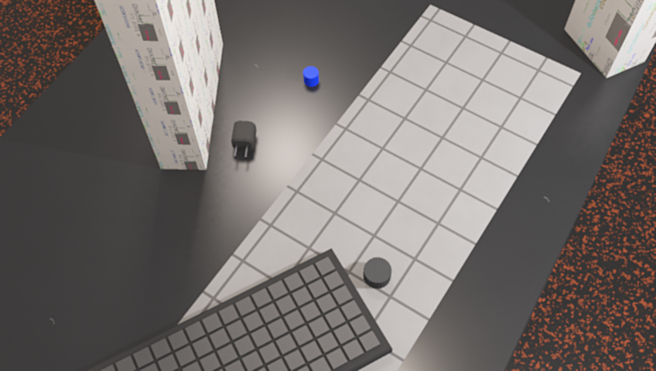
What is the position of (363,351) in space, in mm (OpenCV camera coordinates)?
(37, 169, 753)

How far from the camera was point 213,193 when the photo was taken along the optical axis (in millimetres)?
866

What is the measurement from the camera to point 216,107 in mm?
929

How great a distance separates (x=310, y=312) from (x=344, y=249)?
9.0cm

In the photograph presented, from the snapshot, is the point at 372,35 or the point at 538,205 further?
the point at 372,35

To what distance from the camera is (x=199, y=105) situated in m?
0.838

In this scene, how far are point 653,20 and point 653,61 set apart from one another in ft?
4.193

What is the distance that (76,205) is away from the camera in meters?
0.860

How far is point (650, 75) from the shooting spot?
2.013 metres

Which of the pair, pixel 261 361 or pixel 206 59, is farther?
pixel 206 59

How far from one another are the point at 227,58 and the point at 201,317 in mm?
362

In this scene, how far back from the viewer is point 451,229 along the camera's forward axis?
83.7 centimetres

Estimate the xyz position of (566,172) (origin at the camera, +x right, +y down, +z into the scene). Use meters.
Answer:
(0.282, -0.015, 0.875)

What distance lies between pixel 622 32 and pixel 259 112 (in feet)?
1.467

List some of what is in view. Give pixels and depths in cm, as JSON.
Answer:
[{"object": "cap", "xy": [377, 273], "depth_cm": 79.3}, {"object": "charger", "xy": [244, 137], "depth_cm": 87.4}]

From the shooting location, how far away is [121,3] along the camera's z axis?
0.645 m

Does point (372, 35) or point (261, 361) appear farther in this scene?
point (372, 35)

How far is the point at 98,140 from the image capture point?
0.906 metres
